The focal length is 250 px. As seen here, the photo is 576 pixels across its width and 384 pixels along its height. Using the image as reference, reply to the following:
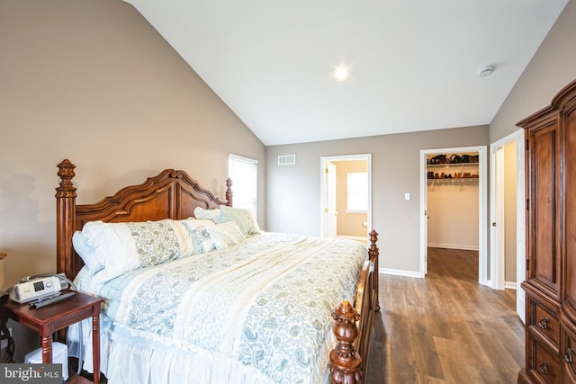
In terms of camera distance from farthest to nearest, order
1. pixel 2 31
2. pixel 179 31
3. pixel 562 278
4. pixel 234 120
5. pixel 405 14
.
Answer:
pixel 234 120, pixel 179 31, pixel 405 14, pixel 2 31, pixel 562 278

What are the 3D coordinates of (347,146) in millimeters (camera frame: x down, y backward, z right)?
(-828, -4480, 1079)

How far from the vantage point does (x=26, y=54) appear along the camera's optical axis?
1837mm

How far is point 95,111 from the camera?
2.25 meters

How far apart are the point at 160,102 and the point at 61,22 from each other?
0.97 metres

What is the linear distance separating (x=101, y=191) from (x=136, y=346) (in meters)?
1.45

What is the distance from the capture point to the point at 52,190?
1976 mm

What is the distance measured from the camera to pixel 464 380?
180 cm

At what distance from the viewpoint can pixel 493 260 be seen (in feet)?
11.7

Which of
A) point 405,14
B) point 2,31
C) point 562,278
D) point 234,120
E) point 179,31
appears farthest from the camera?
point 234,120

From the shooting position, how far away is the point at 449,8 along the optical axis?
2123 mm

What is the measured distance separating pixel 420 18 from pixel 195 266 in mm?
2854

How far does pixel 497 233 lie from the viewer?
350 centimetres

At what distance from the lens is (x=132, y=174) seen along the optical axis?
256cm

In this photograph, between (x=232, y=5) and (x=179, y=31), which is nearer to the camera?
(x=232, y=5)

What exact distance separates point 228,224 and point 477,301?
10.5ft

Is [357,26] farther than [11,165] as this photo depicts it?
Yes

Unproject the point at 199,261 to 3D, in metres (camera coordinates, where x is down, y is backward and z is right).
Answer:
(0.55, -1.97, -0.70)

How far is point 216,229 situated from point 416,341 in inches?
84.3

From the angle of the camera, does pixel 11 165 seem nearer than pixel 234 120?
Yes

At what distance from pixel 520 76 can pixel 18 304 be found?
4783mm

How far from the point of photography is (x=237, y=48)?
111 inches

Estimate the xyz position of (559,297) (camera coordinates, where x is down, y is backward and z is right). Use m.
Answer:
(0.57, -1.33, 1.46)
